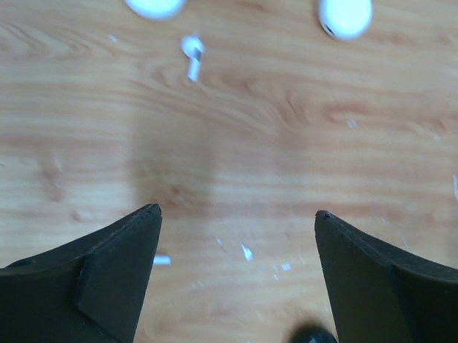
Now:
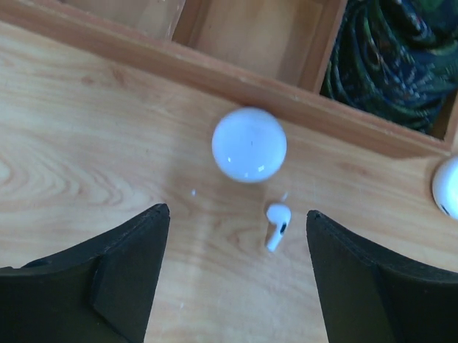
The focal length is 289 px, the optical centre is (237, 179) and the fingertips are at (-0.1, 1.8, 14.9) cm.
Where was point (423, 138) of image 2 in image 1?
out of view
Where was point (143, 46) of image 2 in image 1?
out of view
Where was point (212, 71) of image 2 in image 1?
out of view
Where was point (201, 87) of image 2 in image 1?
out of view
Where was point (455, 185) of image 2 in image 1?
[336, 8]
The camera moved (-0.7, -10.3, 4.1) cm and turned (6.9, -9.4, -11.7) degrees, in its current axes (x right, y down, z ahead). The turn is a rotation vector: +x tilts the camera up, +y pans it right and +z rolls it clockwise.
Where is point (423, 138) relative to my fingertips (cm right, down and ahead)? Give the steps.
Match in image 1: out of view, so can't triangulate
Depth by eye: about 16.5 cm
Right of the camera: about 10.8 cm
Down from the camera: about -2.4 cm
From the fingertips = (right, down, depth) - fingertips = (10.8, -2.4, 16.5) - (-0.1, 1.8, 14.9) = (10.9, -4.2, 1.6) cm
Between the fingers? no
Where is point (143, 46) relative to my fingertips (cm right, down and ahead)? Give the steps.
Match in image 1: out of view, so can't triangulate
Depth by eye: about 15.0 cm
Right of the camera = (x - centre x) * depth / focal length = (143 - 237) * 15.0 / 289 = -4.9 cm
Down from the camera = (y - centre y) * depth / focal length = (46 - 179) * 15.0 / 289 = -6.9 cm
From the fingertips = (right, down, depth) - fingertips = (-4.9, -6.9, 15.0) - (-0.1, 1.8, 14.9) = (-4.8, -8.7, 0.1) cm
Between the fingers? no
